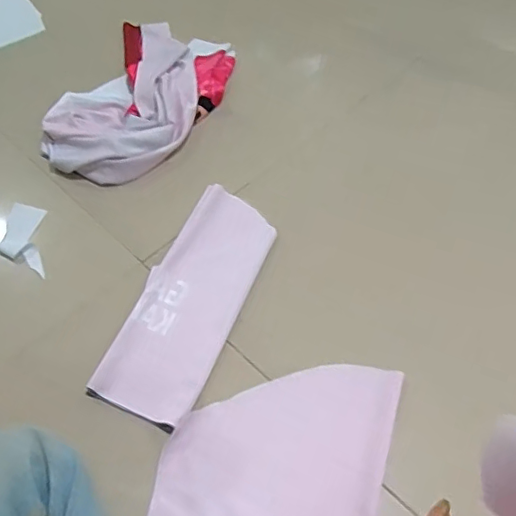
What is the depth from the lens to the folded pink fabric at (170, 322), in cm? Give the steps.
Edges: (248, 203), (129, 412)
Physical size across the line of sight ≈ 27.4 cm
Size in pixels = √((248 - 129)² + (412 - 203)²) = 241 px
Focal length ≈ 560 px
Distance = focal length · physical size / size in pixels = 560 · 27.4 / 241 = 63.7 cm
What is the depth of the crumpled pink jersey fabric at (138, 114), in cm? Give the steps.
Edges: (200, 40), (81, 177)
Physical size across the line of sight ≈ 27.9 cm
Size in pixels = √((200 - 81)² + (177 - 40)²) = 181 px
Distance = focal length · physical size / size in pixels = 560 · 27.9 / 181 = 86.3 cm
